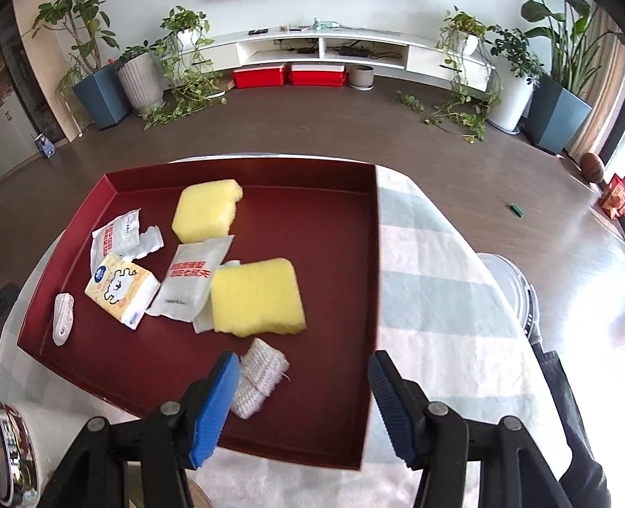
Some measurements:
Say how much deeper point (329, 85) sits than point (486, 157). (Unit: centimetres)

Roughly 39.4 cm.

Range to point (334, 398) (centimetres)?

Roughly 17.1 cm.

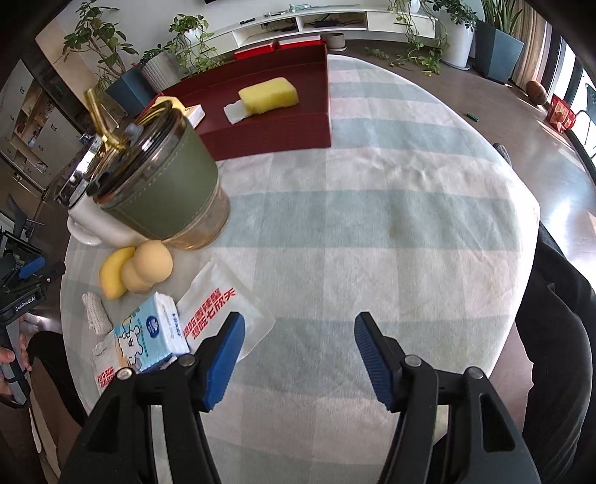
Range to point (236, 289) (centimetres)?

Roughly 16.3 cm.

